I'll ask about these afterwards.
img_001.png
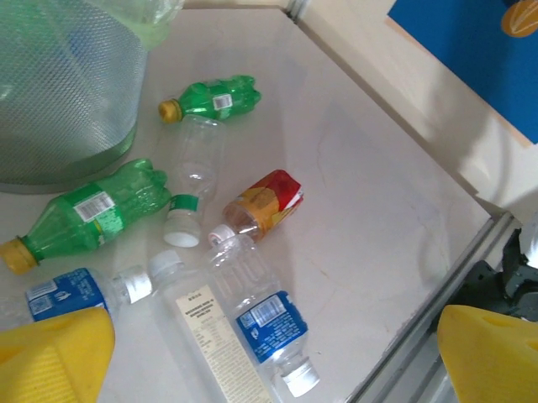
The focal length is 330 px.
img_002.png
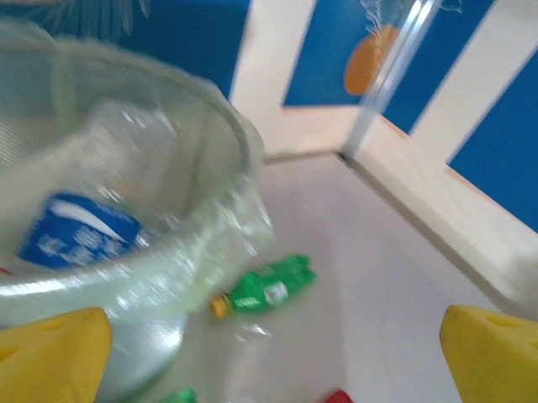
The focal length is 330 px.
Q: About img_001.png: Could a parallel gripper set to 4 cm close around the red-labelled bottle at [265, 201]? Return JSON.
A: {"result": false}
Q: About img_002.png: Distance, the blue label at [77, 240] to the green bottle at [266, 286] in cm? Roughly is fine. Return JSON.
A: {"result_cm": 28}
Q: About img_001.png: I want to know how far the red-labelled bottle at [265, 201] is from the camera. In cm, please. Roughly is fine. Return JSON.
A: {"result_cm": 39}
